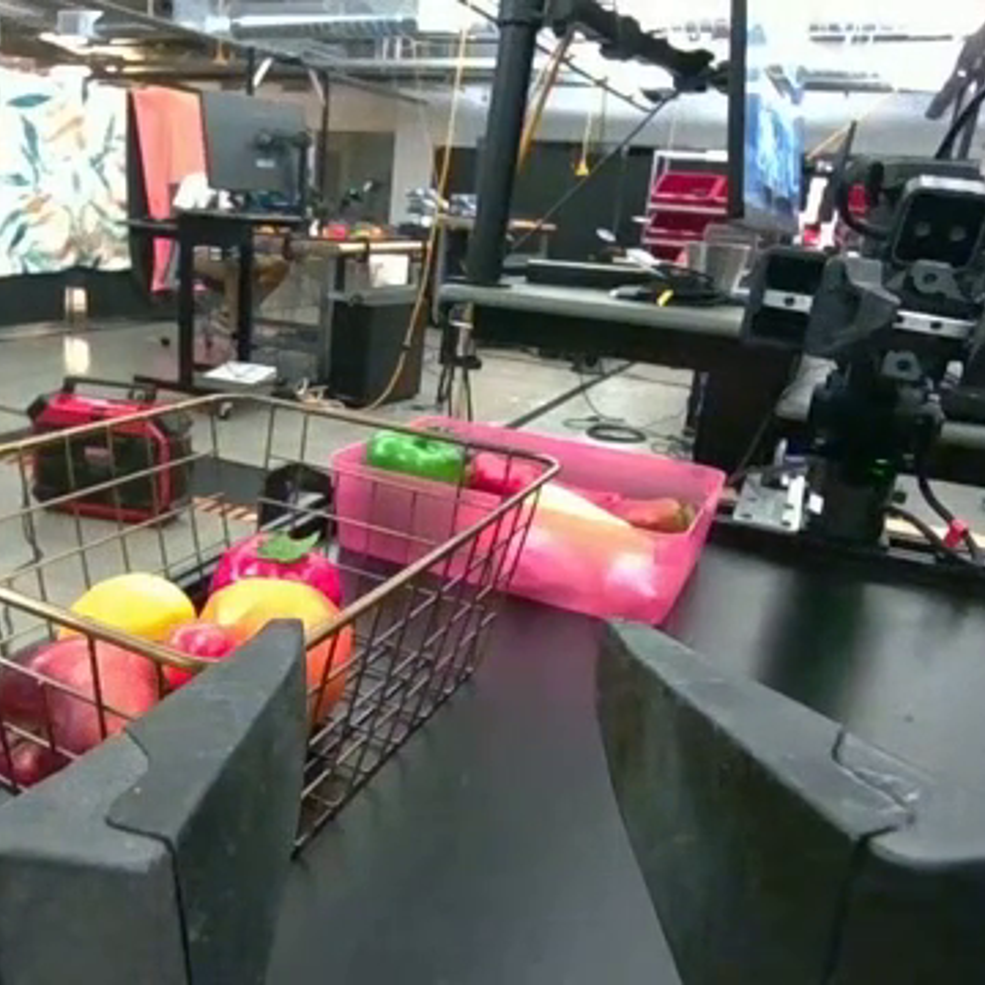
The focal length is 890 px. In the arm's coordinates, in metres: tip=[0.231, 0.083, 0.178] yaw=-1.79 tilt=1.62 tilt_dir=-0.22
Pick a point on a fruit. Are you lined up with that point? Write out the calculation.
Fruit: at (272, 556)
Where the gripper would land, going straight down: below the image
Error right in the image ≈ -0.056 m
Error up in the image ≈ 0.339 m
Image right, in the arm's axes = (cos(yaw), sin(yaw)) = (cos(-1.79), sin(-1.79)) = (-0.217, -0.976)
Image up, in the arm's axes = (-sin(yaw), cos(yaw)) = (0.976, -0.217)
Move = error right · image right + error up · image up = -0.056 · (-0.217, -0.976) + 0.339 · (0.976, -0.217) = (0.343, -0.019) m
Target = tip + move = (0.231, 0.083) + (0.343, -0.019) = (0.574, 0.064) m
Distance to move = √(0.343² + (-0.019)²) = 0.344 m
Lined up (within 0.02 m)? 0.344 ≥ 0.02, so no
